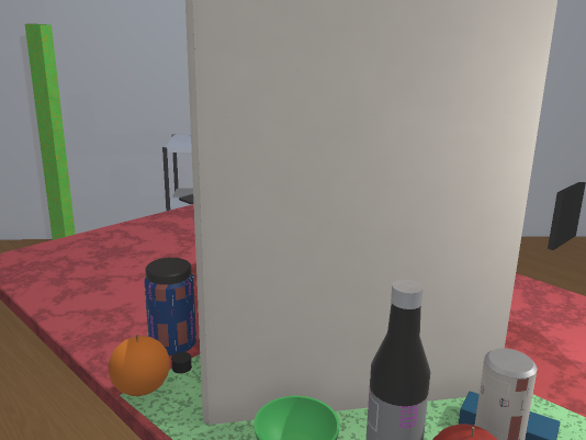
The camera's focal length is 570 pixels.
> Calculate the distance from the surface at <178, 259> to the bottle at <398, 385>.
The vector from the surface at <178, 259> to the bottle at <398, 385> has a length of 41.1 cm.
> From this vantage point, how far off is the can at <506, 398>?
From the viewpoint of this photo, the can at <506, 398> is 59.6 cm away.
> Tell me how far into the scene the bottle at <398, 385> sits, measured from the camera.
The bottle at <398, 385> has a depth from the camera of 55.8 cm.
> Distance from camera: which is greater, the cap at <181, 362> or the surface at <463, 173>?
Between the cap at <181, 362> and the surface at <463, 173>, the greater distance from the camera belongs to the cap at <181, 362>.
